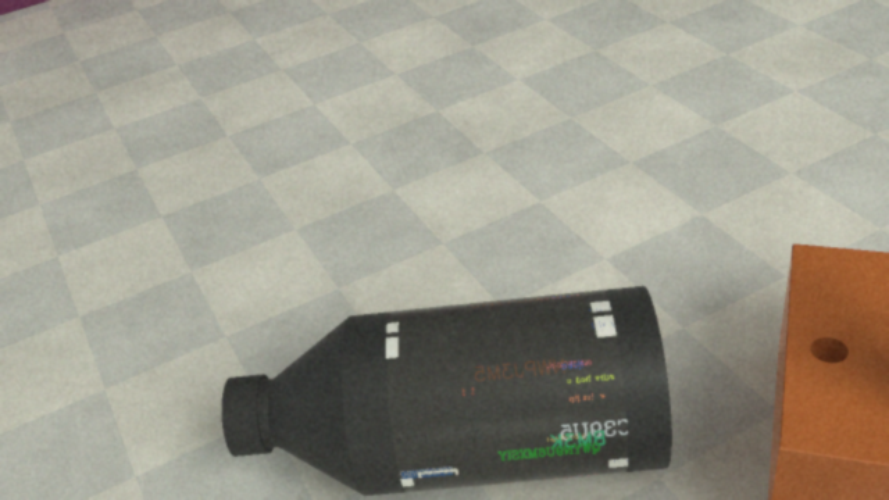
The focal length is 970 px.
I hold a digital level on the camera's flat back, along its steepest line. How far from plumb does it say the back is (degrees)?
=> 39
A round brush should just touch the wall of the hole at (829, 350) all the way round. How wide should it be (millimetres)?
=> 12
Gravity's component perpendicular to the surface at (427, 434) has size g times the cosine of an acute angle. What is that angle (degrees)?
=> 63
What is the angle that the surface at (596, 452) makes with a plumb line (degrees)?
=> 2
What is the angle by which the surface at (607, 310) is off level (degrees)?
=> 4
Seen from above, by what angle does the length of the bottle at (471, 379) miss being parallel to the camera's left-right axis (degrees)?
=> 1
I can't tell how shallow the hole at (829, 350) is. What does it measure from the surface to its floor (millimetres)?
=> 9
